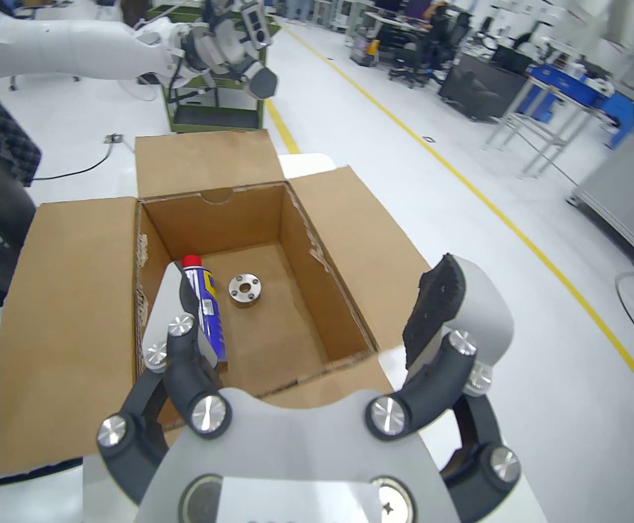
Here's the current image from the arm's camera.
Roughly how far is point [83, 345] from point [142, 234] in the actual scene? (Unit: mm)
I get 147 mm.
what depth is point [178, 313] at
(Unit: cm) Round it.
Point [178, 313] sits about 9 cm away.
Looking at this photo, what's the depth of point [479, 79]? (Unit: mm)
2896 mm or so.
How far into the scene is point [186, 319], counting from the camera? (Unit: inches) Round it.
About 3 in from the camera.
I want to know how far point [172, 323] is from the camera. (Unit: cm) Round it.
The camera is 8 cm from point [172, 323].
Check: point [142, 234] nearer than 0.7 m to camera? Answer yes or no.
Yes.
